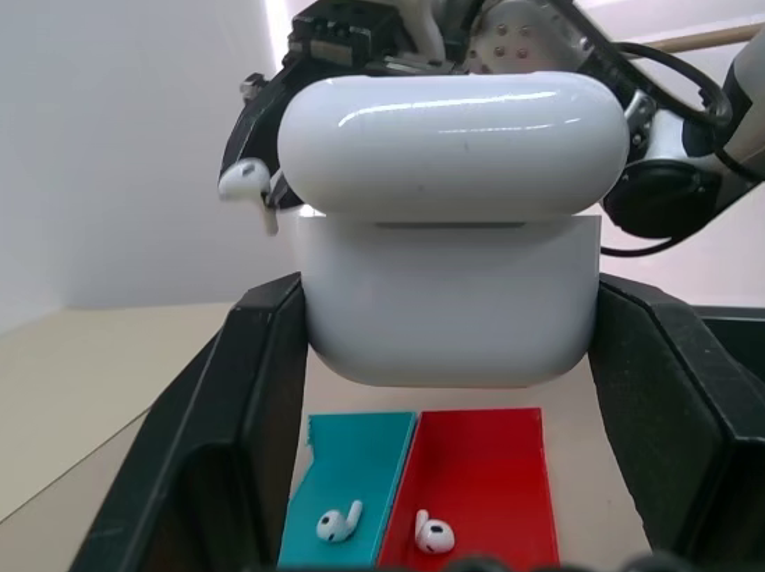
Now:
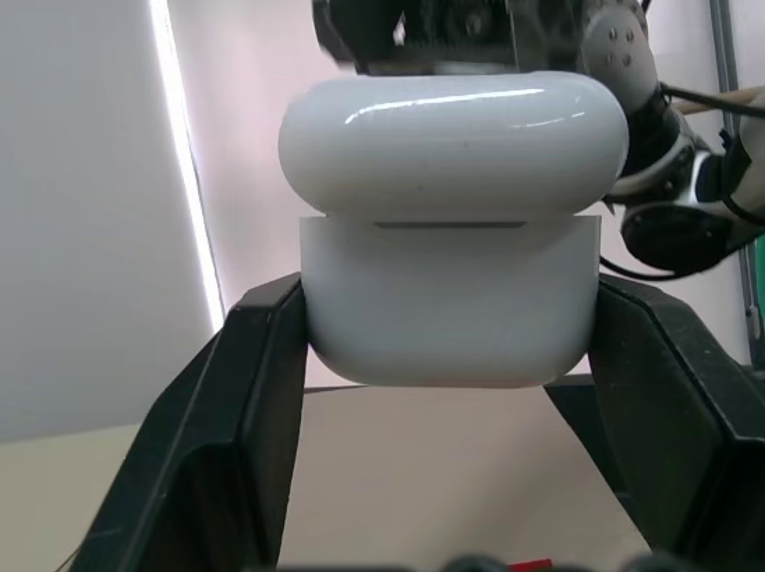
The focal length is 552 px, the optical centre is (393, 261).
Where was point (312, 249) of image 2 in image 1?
moved
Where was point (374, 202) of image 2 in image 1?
on the gripper
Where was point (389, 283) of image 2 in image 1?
moved
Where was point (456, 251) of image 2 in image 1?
moved
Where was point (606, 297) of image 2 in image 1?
on the gripper
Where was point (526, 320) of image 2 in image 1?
moved
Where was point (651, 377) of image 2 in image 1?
on the gripper
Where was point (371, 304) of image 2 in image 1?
moved
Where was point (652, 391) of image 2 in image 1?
on the gripper
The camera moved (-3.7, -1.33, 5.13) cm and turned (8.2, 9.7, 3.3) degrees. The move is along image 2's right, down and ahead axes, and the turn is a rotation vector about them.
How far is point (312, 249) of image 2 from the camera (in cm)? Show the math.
Same point in image 1: it moved, so can't triangulate
Depth ≈ 8.9 cm
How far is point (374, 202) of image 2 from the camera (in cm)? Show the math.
Same point in image 1: it moves with the camera, so can't triangulate
Depth ≈ 8.0 cm
